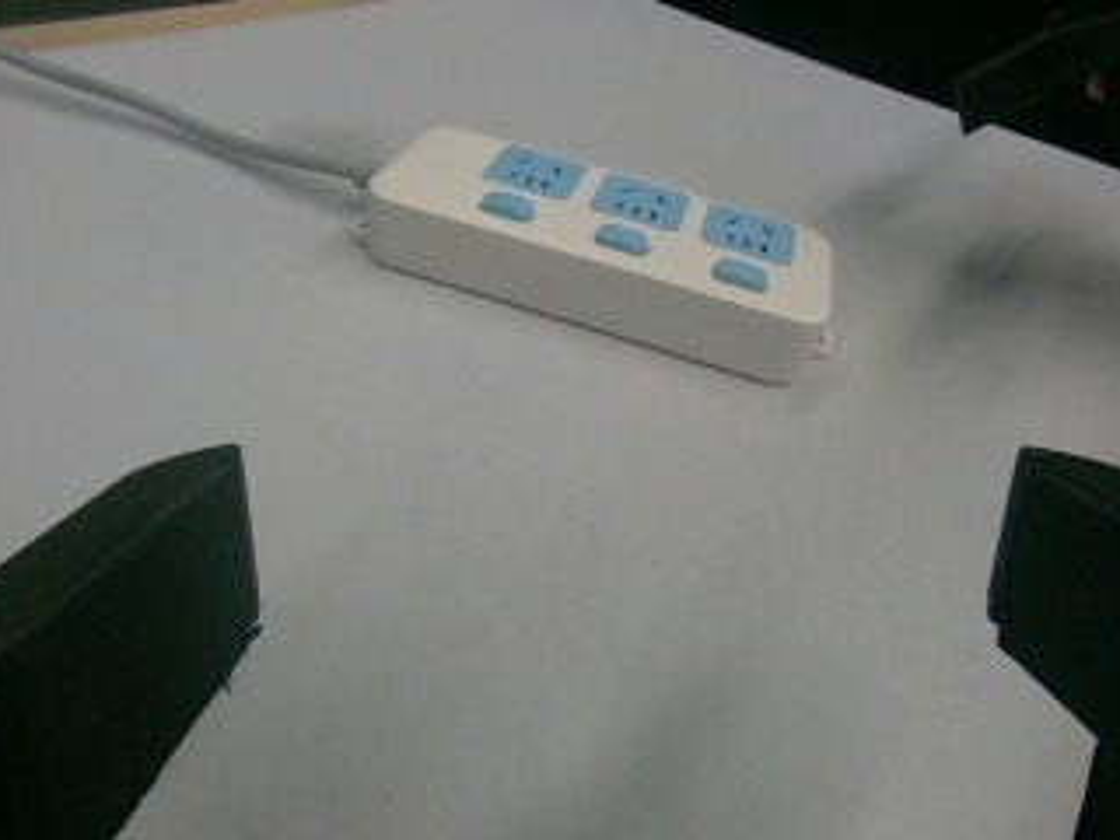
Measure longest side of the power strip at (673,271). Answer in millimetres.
164 mm.
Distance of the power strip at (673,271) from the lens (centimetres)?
About 25.5 cm.
